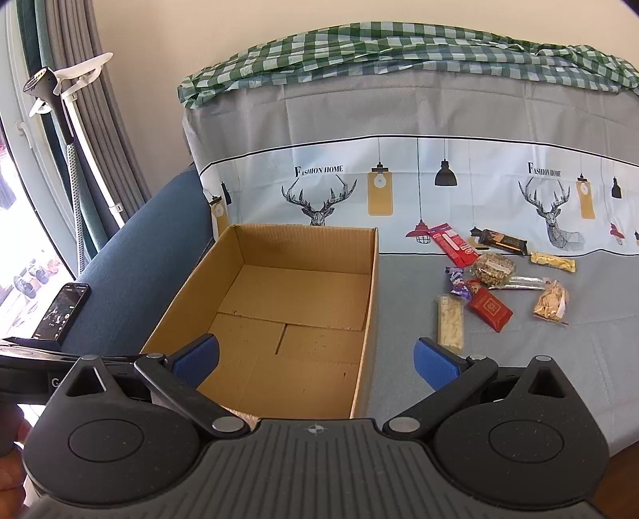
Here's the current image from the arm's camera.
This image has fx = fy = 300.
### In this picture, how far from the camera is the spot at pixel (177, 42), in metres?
Approximately 0.673 metres.

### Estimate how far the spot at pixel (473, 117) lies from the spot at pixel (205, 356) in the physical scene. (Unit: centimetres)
Approximately 75.2 centimetres.

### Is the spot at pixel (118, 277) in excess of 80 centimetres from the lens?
No.

